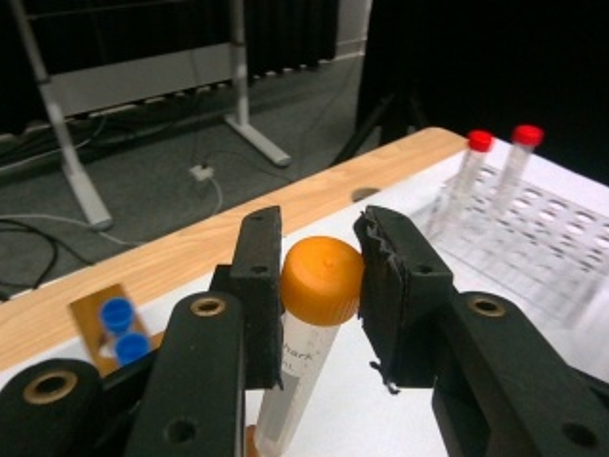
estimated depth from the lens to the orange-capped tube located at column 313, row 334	4.0 inches.
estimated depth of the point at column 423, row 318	3.0 inches.
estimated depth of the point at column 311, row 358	4.5 inches.
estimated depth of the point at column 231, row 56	68.4 inches.
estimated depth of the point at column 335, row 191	21.8 inches.
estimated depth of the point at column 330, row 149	71.6 inches.
